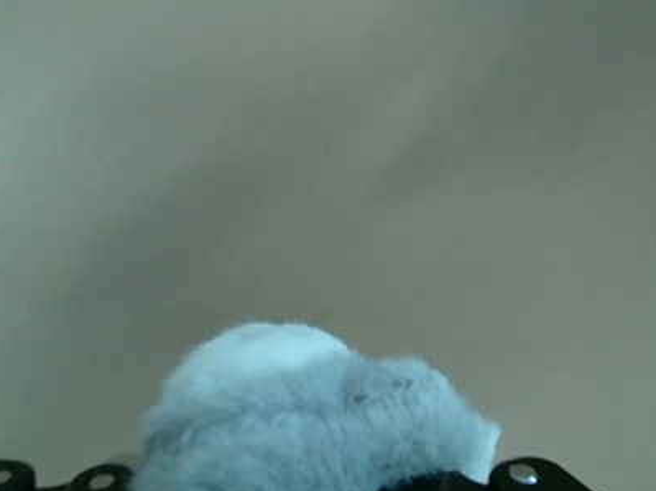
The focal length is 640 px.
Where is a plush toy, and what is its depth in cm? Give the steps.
Pixel: (277, 429)
Endpoints: (145, 449), (494, 449)
Size in the image = 494 - 145 = 349 px
True size ~ 7.1 cm
Distance from the camera = focal length * true size / size in the image = 640 * 7.1 / 349 = 13.0 cm
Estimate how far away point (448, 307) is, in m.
0.34
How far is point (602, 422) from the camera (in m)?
0.37
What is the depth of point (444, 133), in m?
0.30
